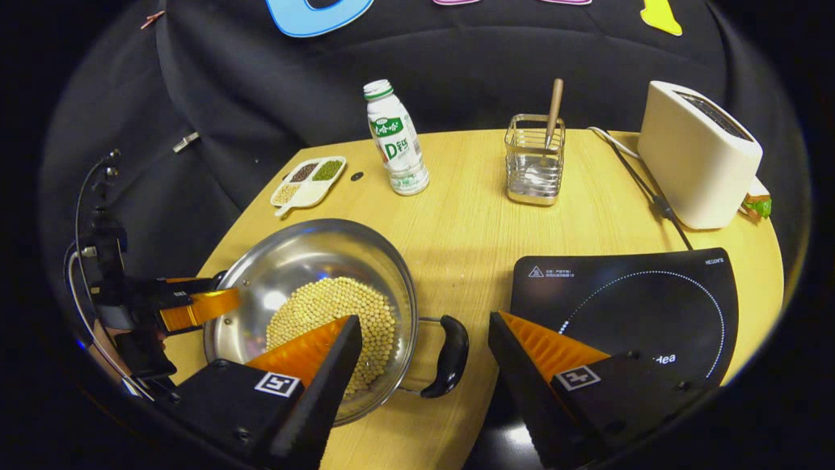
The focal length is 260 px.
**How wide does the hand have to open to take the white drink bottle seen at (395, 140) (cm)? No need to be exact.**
6

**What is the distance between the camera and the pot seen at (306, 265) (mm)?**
311

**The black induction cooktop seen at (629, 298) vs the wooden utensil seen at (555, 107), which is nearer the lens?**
black induction cooktop

